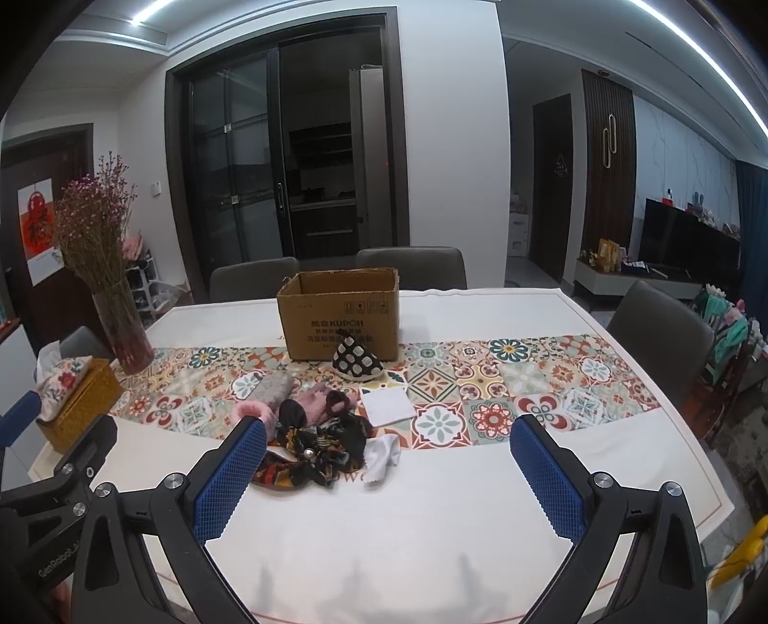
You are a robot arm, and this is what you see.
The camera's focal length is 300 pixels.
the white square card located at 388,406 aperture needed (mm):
76
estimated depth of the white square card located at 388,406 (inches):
18.9
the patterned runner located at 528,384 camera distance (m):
0.506
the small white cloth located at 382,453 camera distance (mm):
374
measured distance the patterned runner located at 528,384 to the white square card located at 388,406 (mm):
265
